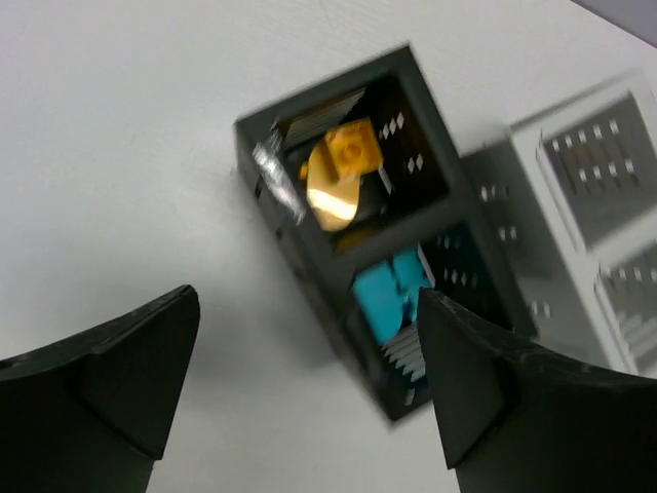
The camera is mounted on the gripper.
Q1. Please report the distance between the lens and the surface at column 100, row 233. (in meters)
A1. About 0.313 m from the camera.

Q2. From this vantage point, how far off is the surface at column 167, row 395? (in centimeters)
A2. Its depth is about 12.0 cm.

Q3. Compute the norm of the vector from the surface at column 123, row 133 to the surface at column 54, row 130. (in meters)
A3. Straight line: 0.050 m.

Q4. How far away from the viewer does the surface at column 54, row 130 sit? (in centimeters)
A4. I'd say 30.6 cm.

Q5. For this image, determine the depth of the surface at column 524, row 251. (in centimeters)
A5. The surface at column 524, row 251 sits about 27.6 cm away.

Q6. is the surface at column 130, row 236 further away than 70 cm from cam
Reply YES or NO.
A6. NO

